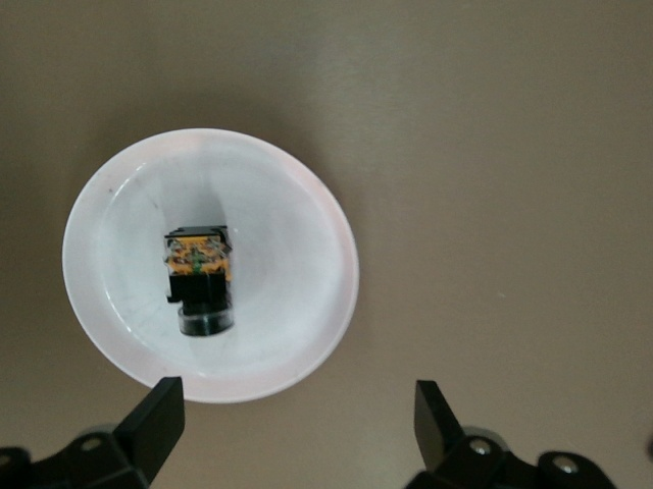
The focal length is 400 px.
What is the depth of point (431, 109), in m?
0.249
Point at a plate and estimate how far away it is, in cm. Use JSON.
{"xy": [187, 177], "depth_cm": 24.8}
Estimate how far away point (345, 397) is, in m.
0.304
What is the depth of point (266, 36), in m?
0.232
